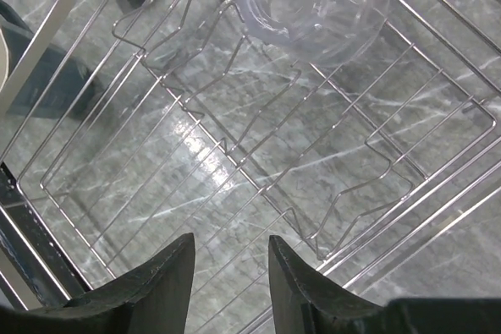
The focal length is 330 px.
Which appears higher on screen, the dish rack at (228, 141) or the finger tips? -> the dish rack at (228, 141)
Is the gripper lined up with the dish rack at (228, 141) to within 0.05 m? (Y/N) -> N
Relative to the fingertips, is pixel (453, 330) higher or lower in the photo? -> lower
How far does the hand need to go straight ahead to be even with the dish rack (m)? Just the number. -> 0.184
